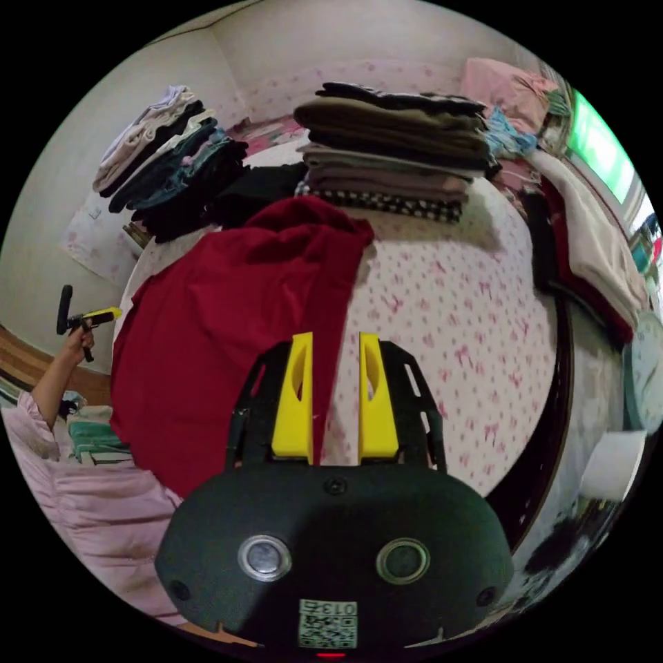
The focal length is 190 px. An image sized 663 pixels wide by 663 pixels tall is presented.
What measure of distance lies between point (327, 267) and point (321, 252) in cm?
3.0

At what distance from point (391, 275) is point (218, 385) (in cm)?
33.7

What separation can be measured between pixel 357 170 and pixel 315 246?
19.1 centimetres

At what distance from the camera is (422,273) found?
294 mm

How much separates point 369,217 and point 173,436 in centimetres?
58.5

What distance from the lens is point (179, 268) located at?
15.66 inches

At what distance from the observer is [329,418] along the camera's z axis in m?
0.25

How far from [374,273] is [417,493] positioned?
1.015 ft

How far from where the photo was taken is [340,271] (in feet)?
0.94

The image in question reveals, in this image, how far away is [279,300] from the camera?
0.31 meters

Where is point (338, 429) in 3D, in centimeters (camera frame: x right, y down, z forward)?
(0.6, 12.4, 24.1)

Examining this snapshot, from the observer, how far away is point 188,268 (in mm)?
387

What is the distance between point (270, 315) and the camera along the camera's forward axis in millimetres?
302

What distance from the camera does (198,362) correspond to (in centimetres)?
29.9

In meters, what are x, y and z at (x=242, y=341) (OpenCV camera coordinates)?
(-0.149, 0.009, 0.295)

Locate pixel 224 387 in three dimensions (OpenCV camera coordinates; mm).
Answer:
(-174, 81, 276)

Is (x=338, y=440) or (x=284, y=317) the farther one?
(x=284, y=317)

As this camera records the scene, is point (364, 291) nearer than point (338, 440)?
No

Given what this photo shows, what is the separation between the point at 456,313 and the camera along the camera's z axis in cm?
26.4

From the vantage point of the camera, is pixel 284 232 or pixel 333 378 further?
pixel 284 232

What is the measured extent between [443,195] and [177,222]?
0.72 metres
